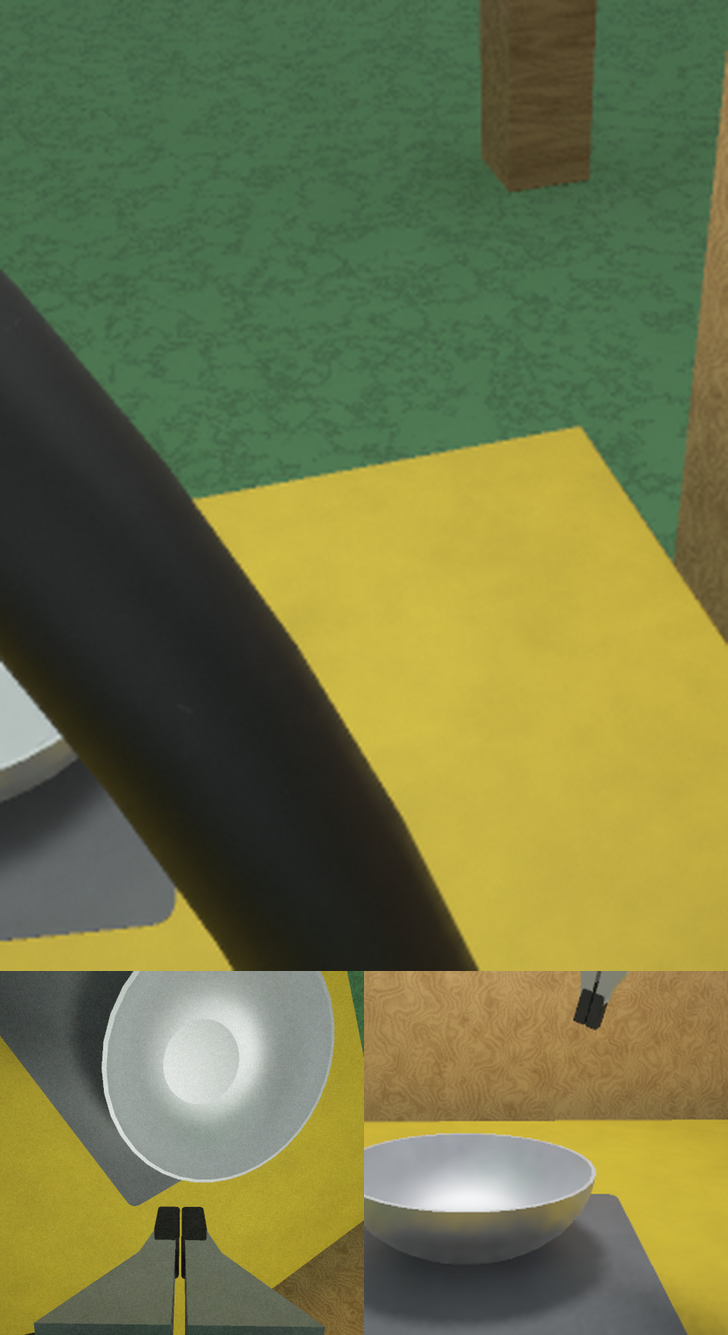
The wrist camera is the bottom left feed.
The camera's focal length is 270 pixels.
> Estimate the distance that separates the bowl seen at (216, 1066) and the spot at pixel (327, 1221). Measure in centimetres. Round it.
34
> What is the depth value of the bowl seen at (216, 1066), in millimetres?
272
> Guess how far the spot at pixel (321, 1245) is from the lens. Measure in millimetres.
483
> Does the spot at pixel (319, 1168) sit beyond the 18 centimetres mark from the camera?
yep
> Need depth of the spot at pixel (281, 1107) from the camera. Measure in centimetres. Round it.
28
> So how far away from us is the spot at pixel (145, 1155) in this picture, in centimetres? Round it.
23
